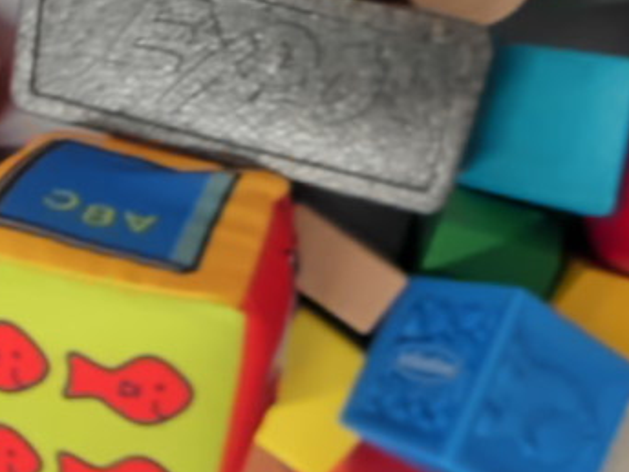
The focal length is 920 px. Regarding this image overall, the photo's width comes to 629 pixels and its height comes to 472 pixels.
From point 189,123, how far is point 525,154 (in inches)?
3.92

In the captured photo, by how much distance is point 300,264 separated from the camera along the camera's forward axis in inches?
11.29

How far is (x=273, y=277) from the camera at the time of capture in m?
0.227

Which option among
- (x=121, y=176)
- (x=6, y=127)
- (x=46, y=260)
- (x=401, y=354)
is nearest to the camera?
(x=46, y=260)

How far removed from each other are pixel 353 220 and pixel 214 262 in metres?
0.119

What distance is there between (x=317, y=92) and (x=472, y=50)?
0.042 meters

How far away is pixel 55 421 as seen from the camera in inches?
8.39

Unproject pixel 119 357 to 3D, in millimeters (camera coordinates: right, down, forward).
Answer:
(-44, 27, 205)

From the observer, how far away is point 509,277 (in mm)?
297

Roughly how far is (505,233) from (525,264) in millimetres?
12

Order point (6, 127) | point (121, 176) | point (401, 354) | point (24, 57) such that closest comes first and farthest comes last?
point (121, 176), point (24, 57), point (401, 354), point (6, 127)

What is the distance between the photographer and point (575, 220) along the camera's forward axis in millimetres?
314

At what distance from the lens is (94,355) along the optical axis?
20.5 cm

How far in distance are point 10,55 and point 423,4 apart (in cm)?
13.6

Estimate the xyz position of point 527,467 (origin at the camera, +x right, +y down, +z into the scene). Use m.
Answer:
(0.060, 0.066, 0.262)

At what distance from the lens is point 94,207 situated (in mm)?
223

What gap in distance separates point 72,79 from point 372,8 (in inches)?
3.37

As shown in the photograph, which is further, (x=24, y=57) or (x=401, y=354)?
(x=401, y=354)

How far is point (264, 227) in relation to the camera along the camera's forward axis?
0.781 feet

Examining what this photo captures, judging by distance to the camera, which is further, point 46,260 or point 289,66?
point 289,66

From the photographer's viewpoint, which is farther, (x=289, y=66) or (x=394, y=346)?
(x=394, y=346)

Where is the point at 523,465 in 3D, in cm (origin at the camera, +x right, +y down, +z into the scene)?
(5.9, 6.5, 26.1)

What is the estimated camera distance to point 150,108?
0.262 metres
